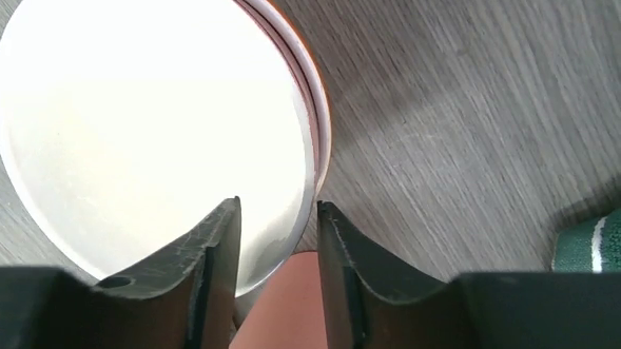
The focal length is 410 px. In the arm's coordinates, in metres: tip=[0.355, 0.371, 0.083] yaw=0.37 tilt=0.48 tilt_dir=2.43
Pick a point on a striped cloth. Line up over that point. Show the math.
Striped cloth: at (589, 247)
Going straight down, the gripper lands at: (310, 140)
Gap right in the picture: about 0.125 m
Gap up in the picture: about -0.027 m
Picture right, in the arm's axes = (cos(yaw), sin(yaw)) = (cos(0.37), sin(0.37)) = (0.932, 0.362)
Picture up, in the arm's axes = (-sin(yaw), cos(yaw)) = (-0.362, 0.932)
Move = gap right * picture right + gap up * picture up = 0.125 * (0.932, 0.362) + (-0.027) * (-0.362, 0.932) = (0.126, 0.020) m
Target = tip + move = (0.355, 0.371) + (0.126, 0.020) = (0.481, 0.391) m
Distance to move = sqrt(0.126^2 + 0.020^2) = 0.128 m
Lined up already (within 0.02 m)? 0.128 >= 0.02, so no
